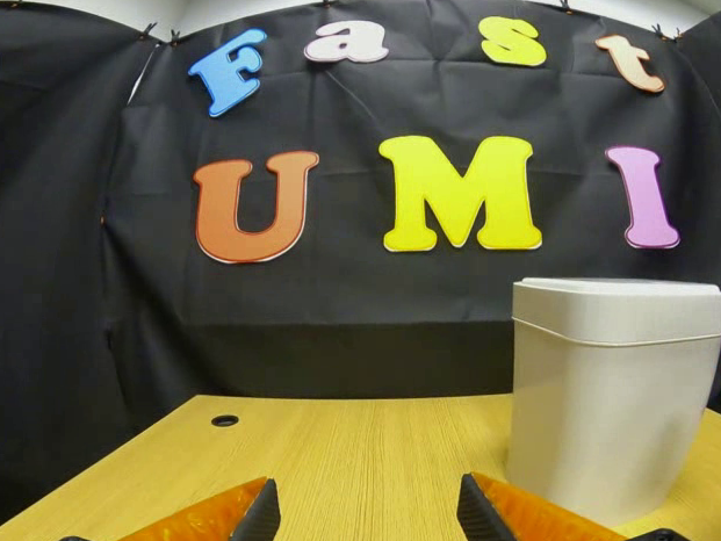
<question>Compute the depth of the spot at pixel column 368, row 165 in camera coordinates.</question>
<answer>77.4cm.</answer>
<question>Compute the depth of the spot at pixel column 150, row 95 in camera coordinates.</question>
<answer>79.3cm.</answer>
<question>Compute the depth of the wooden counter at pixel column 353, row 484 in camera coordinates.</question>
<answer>38.7cm.</answer>
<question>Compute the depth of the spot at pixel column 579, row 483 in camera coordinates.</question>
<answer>23.6cm.</answer>
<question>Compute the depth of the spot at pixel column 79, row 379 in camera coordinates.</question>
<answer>61.6cm.</answer>
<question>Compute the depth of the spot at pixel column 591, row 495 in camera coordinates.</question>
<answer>23.2cm.</answer>
